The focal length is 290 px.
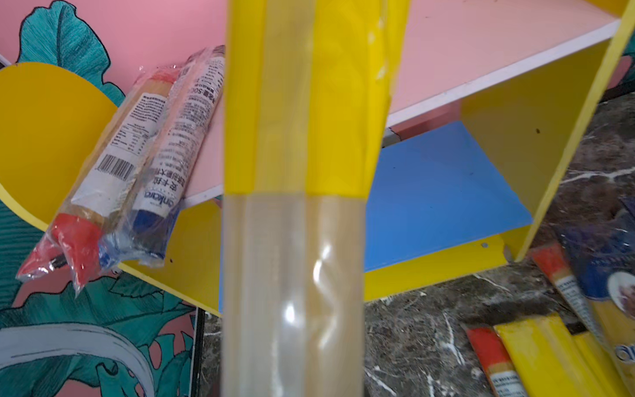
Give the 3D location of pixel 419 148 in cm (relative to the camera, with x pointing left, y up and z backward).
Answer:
(-17.8, 8.6, -53.9)

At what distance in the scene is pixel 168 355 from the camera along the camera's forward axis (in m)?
0.603

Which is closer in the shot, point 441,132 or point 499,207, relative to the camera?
point 499,207

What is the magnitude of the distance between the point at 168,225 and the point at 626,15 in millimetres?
364

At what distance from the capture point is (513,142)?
1.320 ft

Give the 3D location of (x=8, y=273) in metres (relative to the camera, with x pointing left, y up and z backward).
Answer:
(0.422, -0.096, -0.363)

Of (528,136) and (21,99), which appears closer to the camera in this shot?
(21,99)

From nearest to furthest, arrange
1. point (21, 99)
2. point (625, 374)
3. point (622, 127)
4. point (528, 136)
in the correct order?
point (21, 99) → point (528, 136) → point (625, 374) → point (622, 127)

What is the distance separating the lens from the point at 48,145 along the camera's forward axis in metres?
0.278

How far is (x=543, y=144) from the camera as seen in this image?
346 millimetres

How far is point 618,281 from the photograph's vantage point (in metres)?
0.424

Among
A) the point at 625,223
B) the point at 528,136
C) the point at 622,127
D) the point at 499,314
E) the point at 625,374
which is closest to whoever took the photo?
the point at 528,136

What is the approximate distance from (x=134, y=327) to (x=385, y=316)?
469mm

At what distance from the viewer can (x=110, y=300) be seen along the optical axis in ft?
1.649

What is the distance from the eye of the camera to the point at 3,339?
342 millimetres

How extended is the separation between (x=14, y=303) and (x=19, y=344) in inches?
1.99

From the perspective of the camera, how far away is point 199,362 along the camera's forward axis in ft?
2.144

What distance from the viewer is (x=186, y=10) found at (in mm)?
398

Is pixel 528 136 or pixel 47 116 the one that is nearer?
pixel 47 116

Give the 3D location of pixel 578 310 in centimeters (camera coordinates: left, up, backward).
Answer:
(-35.9, -14.2, -45.8)

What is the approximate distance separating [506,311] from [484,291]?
1.44 inches

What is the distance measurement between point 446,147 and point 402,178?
0.091 metres

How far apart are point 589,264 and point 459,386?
0.792 feet
